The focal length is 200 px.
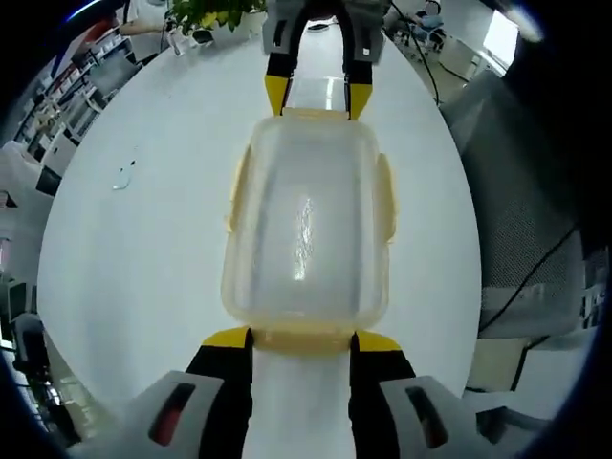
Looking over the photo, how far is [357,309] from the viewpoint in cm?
17.1

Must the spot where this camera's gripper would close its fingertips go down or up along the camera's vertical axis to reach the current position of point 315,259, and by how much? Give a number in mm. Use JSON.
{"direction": "up", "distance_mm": 30}

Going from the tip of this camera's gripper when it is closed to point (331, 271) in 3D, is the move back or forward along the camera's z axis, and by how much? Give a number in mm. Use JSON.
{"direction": "forward", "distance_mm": 55}

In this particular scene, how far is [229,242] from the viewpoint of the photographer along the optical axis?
8.40 inches

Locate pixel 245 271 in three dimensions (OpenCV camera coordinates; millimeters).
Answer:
(-54, 32, 182)

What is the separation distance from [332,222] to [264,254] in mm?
72

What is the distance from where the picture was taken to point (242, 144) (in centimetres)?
25.7

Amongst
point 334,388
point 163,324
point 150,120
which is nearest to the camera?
point 334,388

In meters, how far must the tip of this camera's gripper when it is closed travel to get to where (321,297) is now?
0.05

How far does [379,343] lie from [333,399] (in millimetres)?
144

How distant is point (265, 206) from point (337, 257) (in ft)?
0.29

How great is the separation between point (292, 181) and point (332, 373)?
20.6 centimetres

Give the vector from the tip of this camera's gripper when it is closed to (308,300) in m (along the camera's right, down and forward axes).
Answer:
(0.007, 0.005, 0.046)

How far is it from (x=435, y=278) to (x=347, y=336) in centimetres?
15.9

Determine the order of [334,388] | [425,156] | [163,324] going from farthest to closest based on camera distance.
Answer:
[425,156] → [163,324] → [334,388]

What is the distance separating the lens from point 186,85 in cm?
33.7

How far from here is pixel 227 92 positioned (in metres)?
0.31

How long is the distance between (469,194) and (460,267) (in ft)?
0.40

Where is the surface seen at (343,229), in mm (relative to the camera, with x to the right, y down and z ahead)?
(39, -7, 193)

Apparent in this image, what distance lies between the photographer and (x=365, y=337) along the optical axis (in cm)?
9.4

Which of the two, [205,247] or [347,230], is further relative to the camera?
[205,247]

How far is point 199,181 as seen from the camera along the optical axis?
24.1 cm

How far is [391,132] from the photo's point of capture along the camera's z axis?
261 mm

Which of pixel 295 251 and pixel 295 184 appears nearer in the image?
pixel 295 251

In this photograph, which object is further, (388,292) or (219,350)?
(388,292)

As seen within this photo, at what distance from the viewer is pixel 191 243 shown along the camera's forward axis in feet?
0.71

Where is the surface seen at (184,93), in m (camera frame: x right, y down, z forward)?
(-0.280, -0.337, 0.324)
